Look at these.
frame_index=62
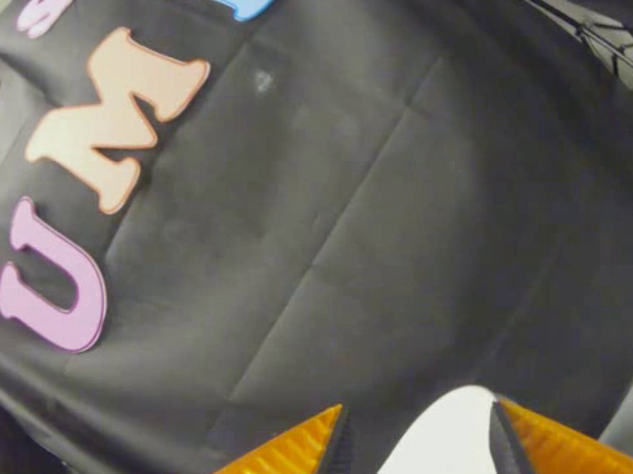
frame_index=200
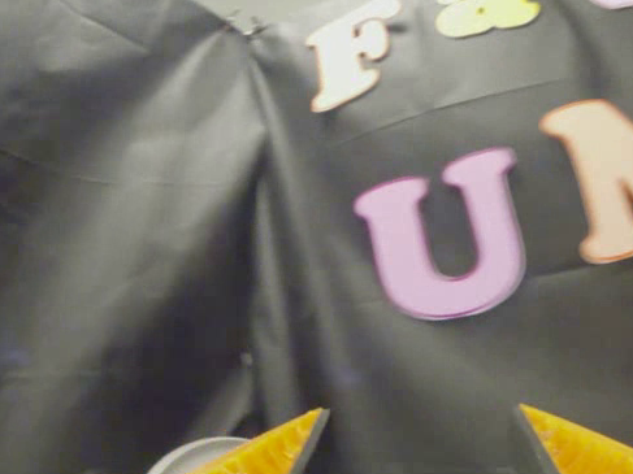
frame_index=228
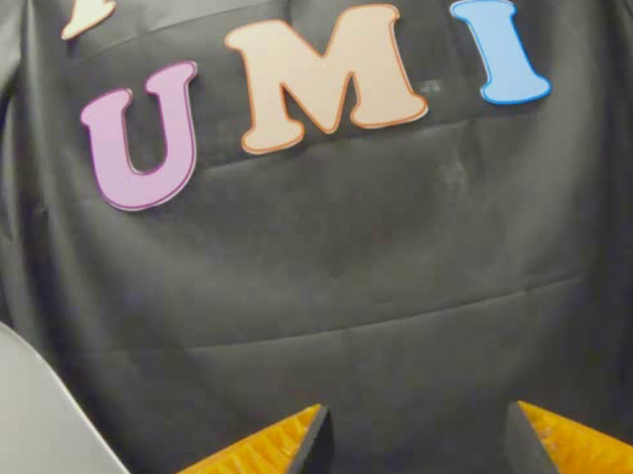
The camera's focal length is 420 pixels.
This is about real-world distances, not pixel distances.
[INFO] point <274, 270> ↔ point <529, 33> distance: 742 mm.
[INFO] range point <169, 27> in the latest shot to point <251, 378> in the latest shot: 817 mm.
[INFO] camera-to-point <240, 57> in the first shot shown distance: 677 mm.
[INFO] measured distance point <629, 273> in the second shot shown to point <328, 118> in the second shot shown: 678 mm.
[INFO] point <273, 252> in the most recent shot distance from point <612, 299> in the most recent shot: 620 mm.
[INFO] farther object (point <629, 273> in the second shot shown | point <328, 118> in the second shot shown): Point <328, 118> in the second shot shown.
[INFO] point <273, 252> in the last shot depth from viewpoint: 684 mm.
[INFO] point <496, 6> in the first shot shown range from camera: 621 mm.
